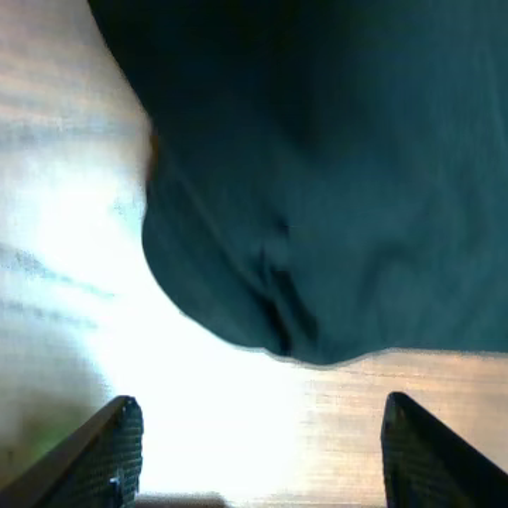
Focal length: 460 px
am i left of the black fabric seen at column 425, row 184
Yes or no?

Yes.

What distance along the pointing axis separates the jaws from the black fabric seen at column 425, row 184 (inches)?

4 in.

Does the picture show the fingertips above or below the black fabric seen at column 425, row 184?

Below.

